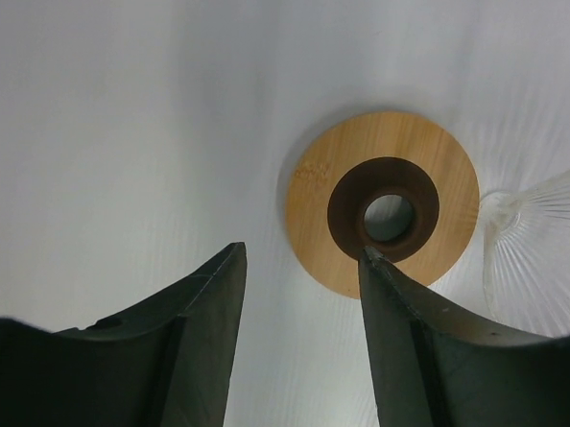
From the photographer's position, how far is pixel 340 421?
11.24 inches

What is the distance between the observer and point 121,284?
25.1cm

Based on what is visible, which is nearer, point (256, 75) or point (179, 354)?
point (179, 354)

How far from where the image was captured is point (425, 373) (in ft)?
0.220

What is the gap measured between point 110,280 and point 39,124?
0.343 ft

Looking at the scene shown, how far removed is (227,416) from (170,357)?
248mm

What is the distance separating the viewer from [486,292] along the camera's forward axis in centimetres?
25.5

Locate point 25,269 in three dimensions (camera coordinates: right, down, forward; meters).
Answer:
(-0.168, 0.036, 0.247)

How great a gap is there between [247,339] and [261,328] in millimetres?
13

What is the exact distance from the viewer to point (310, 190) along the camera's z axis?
0.222m

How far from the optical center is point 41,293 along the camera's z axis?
25.2 cm

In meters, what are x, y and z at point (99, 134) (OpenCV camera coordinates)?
(-0.109, -0.046, 0.222)

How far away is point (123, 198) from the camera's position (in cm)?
23.4

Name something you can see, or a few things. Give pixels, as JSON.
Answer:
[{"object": "clear ribbed glass dripper", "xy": [548, 255]}, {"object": "wooden ring", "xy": [322, 178]}]

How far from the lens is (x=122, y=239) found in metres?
0.241

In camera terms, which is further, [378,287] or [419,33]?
[419,33]

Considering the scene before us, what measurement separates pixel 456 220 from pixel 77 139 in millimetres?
234

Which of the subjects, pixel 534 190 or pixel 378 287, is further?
pixel 534 190
